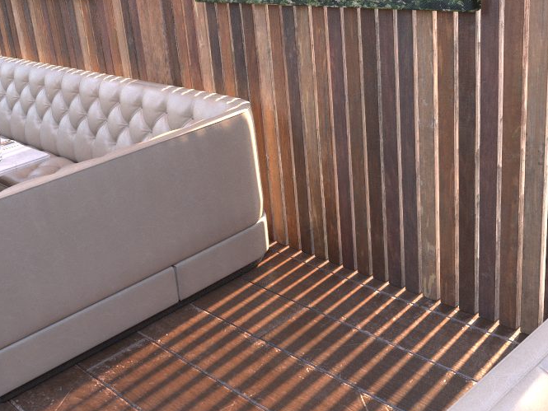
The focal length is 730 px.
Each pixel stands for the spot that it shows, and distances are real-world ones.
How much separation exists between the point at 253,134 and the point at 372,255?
0.84m

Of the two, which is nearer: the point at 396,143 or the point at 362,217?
the point at 396,143

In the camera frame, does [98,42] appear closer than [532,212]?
No

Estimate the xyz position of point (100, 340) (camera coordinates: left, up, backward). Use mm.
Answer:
(766, -597, -3232)

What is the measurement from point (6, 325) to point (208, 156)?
1.18m

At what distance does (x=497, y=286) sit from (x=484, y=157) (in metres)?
0.58

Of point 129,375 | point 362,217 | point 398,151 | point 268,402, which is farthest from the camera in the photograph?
point 362,217

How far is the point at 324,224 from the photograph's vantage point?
150 inches

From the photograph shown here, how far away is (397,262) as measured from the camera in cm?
353

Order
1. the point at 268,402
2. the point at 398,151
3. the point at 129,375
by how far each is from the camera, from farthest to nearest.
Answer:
the point at 398,151, the point at 129,375, the point at 268,402

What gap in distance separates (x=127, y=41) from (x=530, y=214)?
2.72m

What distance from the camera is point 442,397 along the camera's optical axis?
2827 mm

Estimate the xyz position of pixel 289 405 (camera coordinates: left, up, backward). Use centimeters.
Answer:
(-6, -76, -285)

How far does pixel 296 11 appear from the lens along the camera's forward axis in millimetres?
3461

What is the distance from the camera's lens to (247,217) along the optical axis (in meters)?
3.73

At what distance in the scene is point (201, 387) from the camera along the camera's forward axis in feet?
9.80

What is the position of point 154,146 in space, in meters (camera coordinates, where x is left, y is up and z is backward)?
(0.53, 0.26, -3.22)

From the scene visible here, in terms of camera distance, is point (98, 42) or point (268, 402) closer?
point (268, 402)

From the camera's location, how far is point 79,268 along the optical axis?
3.07m

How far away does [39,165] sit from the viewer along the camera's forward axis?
4856 mm

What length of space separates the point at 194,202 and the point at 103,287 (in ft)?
1.94

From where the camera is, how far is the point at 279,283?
3.71m

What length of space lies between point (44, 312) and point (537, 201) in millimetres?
2021
